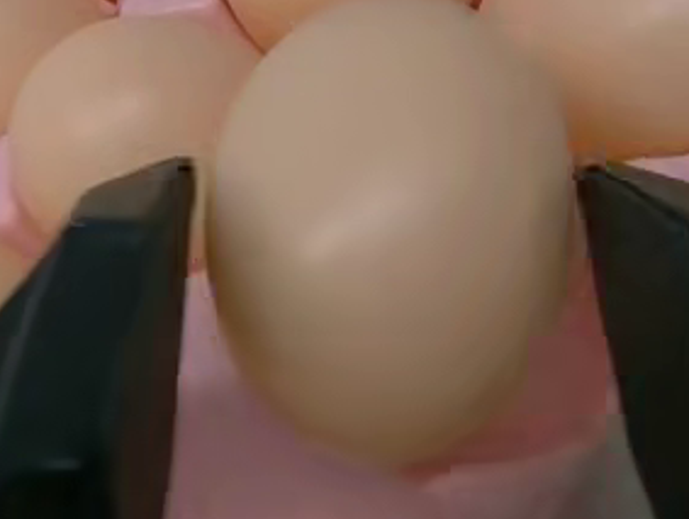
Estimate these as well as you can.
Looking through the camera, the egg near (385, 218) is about 4 inches away.
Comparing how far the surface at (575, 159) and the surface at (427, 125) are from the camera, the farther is the surface at (575, 159).
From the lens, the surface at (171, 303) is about 4 inches away.
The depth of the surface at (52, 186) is 5 inches.
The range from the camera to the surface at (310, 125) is 4 inches.
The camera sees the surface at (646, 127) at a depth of 5 inches.
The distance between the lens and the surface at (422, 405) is 4 inches.
